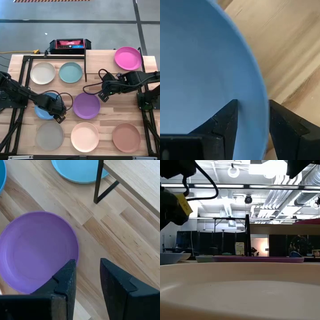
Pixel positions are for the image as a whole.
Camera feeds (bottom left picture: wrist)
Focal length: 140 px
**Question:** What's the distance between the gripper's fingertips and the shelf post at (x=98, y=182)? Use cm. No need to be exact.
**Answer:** Around 23cm

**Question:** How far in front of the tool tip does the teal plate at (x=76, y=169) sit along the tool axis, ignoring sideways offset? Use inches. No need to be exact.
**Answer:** Around 14in

